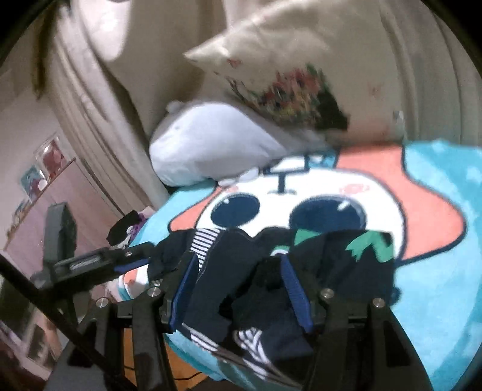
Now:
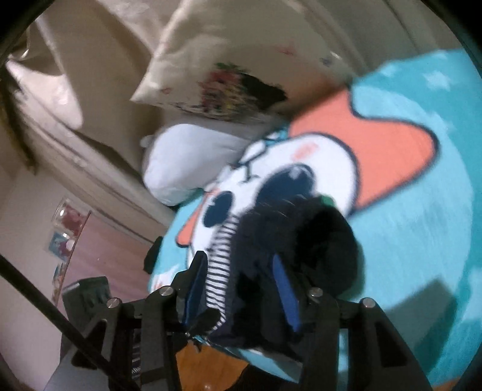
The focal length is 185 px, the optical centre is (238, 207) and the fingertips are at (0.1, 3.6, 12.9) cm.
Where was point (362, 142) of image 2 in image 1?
[410, 201]
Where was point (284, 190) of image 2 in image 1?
[331, 219]
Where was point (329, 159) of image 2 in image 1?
[380, 205]
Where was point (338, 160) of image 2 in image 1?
[388, 209]
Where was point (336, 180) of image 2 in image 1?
[385, 227]
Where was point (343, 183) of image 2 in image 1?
[392, 232]
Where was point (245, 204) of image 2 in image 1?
[273, 216]
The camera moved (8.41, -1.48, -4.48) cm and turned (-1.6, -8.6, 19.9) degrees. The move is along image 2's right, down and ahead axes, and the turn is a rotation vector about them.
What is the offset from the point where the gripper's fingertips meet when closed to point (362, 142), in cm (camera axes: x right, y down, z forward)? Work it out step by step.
Match in image 1: (410, 201)
Lens distortion: too large to triangulate
Depth by eye ≈ 16.8 cm
Right of the camera ≈ 14.3 cm
Down from the camera ≈ -7.6 cm
Offset = (right, down, depth) − fingertips = (14.3, -7.6, 16.8) − (0.1, 3.6, 12.9) = (14.2, -11.2, 3.9) cm
Is that point where the fingertips would close? no
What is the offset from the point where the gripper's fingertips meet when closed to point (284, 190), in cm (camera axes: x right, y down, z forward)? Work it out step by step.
Match in image 1: (331, 219)
Lens distortion: too large to triangulate
Depth by eye ≈ 23.9 cm
Right of the camera ≈ 6.1 cm
Down from the camera ≈ -2.3 cm
Offset = (right, down, depth) − fingertips = (6.1, -2.3, 23.9) − (0.1, 3.6, 12.9) = (6.0, -5.9, 11.0) cm
Is that point where the fingertips would close? no
